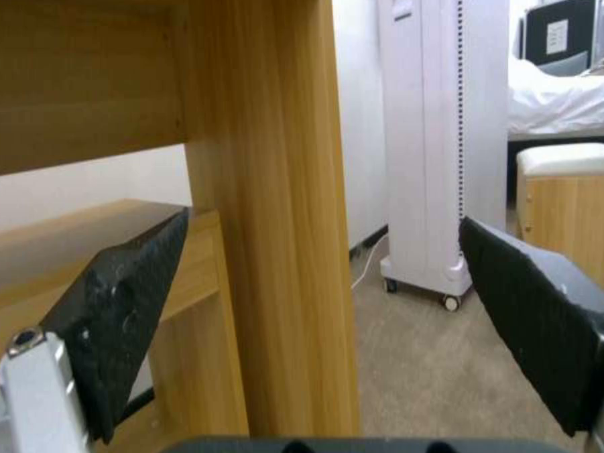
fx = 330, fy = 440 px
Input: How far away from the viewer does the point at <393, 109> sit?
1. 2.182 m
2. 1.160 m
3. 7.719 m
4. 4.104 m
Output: 2
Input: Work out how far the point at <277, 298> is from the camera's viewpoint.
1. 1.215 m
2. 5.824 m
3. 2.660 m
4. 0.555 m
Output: 4
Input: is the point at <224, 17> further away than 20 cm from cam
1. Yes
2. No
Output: 1
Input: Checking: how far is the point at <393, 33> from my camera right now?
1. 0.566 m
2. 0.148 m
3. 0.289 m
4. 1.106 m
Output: 4
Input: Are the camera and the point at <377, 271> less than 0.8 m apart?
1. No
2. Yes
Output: 1
